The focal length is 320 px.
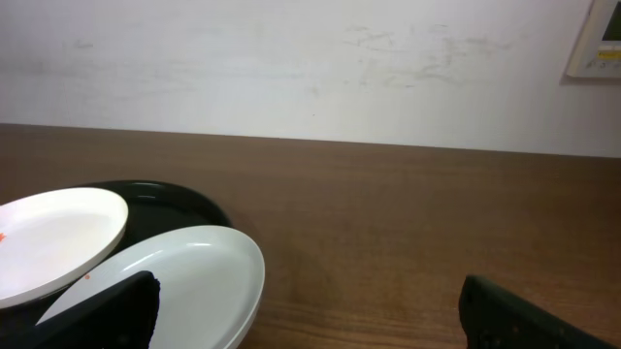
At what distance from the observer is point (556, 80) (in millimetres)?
532

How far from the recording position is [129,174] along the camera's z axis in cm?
51.7

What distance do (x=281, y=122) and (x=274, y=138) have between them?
0.124 ft

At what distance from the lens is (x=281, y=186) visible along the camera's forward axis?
1.580ft

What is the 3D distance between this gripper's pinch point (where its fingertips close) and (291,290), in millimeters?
225

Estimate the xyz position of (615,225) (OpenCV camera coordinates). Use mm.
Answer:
(386, 65, 391)

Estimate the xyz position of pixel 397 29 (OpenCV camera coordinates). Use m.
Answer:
(0.153, -0.245, 0.533)

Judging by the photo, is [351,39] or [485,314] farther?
[351,39]

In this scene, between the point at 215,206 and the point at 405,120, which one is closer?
the point at 215,206

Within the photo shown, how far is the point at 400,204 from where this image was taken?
435mm

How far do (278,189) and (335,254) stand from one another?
159mm

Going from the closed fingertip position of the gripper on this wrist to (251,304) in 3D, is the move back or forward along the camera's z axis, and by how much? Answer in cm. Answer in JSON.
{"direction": "forward", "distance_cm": 14.3}

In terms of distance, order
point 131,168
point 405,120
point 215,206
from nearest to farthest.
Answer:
point 215,206 → point 131,168 → point 405,120

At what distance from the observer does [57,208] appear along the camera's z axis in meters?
0.41

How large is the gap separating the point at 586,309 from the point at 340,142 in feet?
1.44

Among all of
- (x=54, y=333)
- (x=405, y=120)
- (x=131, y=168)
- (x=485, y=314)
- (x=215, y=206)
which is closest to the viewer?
(x=54, y=333)

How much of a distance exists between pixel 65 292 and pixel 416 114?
1.887 feet

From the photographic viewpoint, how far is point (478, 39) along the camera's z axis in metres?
0.52

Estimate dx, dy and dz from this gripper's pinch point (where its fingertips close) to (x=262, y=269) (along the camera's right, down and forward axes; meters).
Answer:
(-0.038, 0.046, 0.172)

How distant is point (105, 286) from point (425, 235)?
0.34 m

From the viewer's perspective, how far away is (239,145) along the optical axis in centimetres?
61.8

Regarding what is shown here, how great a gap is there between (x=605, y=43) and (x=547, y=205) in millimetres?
285

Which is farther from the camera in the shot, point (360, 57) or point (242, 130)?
point (242, 130)

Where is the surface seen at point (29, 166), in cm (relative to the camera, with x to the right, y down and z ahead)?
(-48.7, -1.2, 54.5)

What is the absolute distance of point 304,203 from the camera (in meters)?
0.44

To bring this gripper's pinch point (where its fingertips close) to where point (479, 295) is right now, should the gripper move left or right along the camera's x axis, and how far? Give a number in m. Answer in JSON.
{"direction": "right", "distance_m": 0.047}

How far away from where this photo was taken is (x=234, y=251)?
1.015 feet
